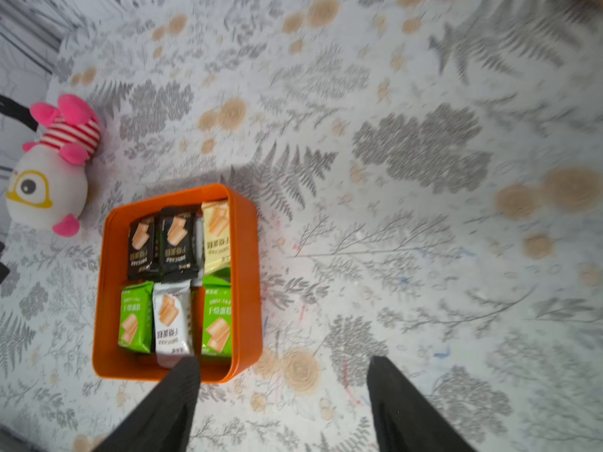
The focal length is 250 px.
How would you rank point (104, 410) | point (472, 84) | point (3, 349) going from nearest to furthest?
1. point (472, 84)
2. point (104, 410)
3. point (3, 349)

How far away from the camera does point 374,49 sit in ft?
1.01

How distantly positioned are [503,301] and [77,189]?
55.2 cm

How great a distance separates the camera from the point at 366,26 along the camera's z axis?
1.045ft

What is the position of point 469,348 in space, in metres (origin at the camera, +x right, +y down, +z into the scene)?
(0.144, 0.099, 0.230)

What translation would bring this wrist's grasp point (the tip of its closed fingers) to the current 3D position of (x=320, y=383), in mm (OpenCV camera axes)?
(25, 96, 161)

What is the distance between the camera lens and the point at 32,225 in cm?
34.0

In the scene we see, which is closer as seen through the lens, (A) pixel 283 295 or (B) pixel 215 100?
(A) pixel 283 295

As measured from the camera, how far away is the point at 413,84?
28.8cm

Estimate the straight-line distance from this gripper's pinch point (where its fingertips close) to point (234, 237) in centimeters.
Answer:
17.2

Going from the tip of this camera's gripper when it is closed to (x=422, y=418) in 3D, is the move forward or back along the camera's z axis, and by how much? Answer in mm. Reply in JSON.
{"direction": "back", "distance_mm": 28}

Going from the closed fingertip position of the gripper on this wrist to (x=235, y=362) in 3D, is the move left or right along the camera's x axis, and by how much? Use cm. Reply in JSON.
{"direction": "left", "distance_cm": 5.4}

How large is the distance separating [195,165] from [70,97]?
0.22 meters

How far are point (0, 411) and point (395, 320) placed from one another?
619 mm

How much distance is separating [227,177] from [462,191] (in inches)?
10.47

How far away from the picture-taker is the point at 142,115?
1.315 ft

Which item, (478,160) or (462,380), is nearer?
(462,380)

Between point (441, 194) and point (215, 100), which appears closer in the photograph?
point (441, 194)

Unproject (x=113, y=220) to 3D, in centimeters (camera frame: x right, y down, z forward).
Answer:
(-24.4, -0.6, 31.0)

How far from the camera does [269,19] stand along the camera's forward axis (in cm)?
36.2

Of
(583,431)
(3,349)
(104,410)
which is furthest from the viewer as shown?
(3,349)

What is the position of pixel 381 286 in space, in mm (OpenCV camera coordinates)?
(77, 56, 257)

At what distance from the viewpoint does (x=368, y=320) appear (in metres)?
0.26

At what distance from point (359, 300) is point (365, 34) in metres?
0.29

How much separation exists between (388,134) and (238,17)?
0.29 m

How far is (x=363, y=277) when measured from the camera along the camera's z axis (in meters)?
0.26

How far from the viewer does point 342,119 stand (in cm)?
30.3
